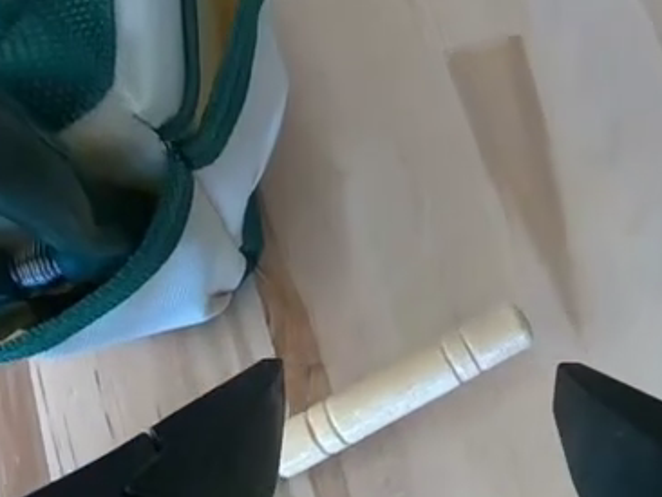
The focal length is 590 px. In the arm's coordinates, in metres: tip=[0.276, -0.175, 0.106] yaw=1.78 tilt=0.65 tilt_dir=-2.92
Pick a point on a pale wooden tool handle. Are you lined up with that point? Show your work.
Pale wooden tool handle: at (360, 409)
Spot straight below the gripper: (399, 433)
Error right in the picture ≈ -0.014 m
Error up in the picture ≈ 0.006 m
Picture right, in the arm's axes = (cos(yaw), sin(yaw)) = (cos(1.78), sin(1.78)) = (-0.208, 0.978)
Picture up, in the arm's axes = (-sin(yaw), cos(yaw)) = (-0.978, -0.208)
Move = error right × picture right + error up × picture up = -0.014 × (-0.208, 0.978) + 0.006 × (-0.978, -0.208) = (-0.003, -0.015) m
Target = tip + move = (0.276, -0.175) + (-0.003, -0.015) = (0.273, -0.190) m
Length of the move = √((-0.003)² + (-0.015)²) = 0.015 m
Lined up (within 0.02 m)? 0.015 < 0.02, so yes
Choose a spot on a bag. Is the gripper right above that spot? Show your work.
Bag: at (113, 179)
Spot straight below the gripper: (399, 433)
Error right in the picture ≈ -0.058 m
Error up in the picture ≈ 0.039 m
Picture right, in the arm's axes = (cos(yaw), sin(yaw)) = (cos(1.78), sin(1.78)) = (-0.208, 0.978)
Picture up, in the arm's axes = (-sin(yaw), cos(yaw)) = (-0.978, -0.208)
Move = error right × picture right + error up × picture up = -0.058 × (-0.208, 0.978) + 0.039 × (-0.978, -0.208) = (-0.026, -0.065) m
Target = tip + move = (0.276, -0.175) + (-0.026, -0.065) = (0.250, -0.240) m
Length of the move = √((-0.026)² + (-0.065)²) = 0.070 m
Lined up (within 0.02 m)? 0.070 ≥ 0.02, so no
